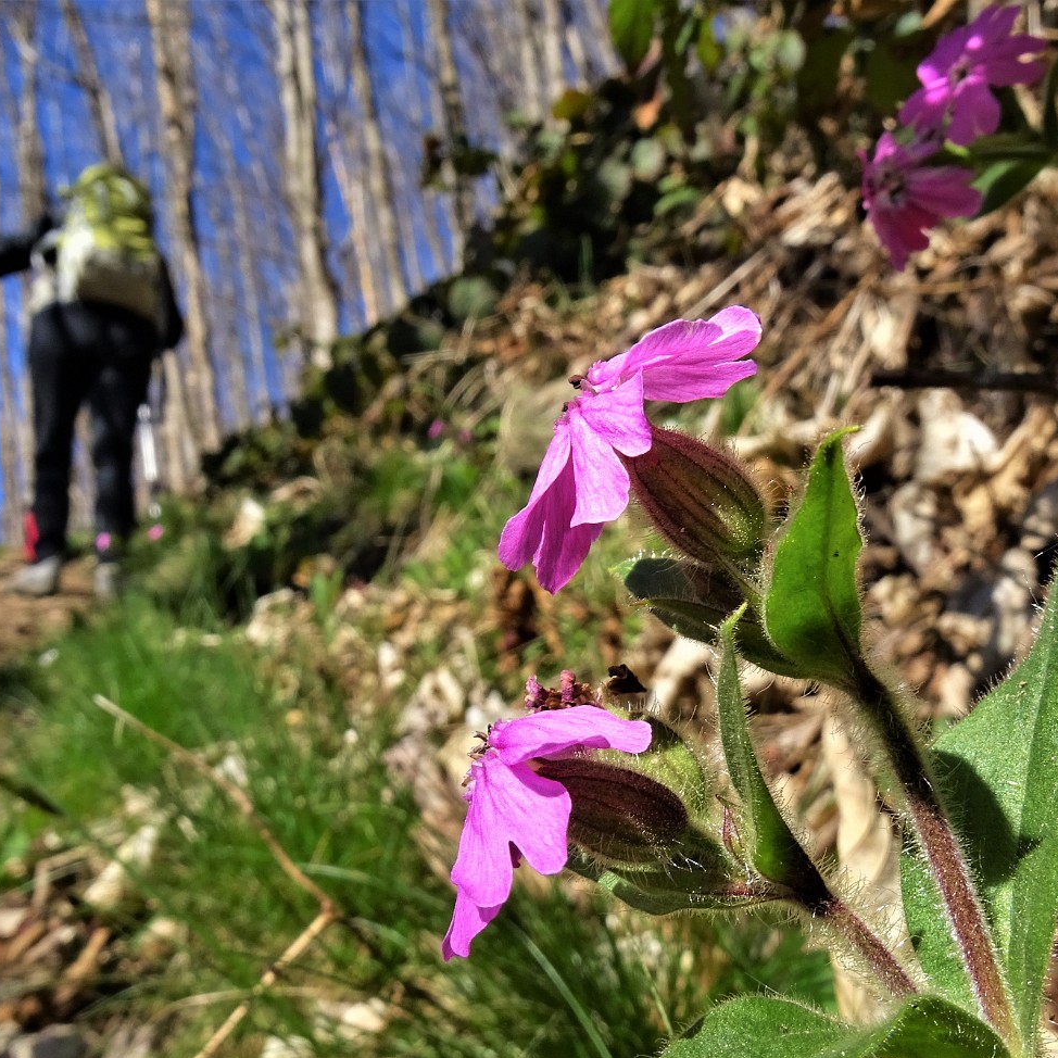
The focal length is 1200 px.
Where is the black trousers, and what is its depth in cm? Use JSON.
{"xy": [112, 402], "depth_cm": 458.3}
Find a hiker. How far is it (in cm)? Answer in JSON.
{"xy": [85, 354], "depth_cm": 454.5}
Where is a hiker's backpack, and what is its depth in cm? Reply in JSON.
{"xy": [109, 243], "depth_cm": 447.4}
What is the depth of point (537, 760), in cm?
103.4
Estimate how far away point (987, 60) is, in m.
1.47
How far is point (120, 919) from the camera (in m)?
2.06
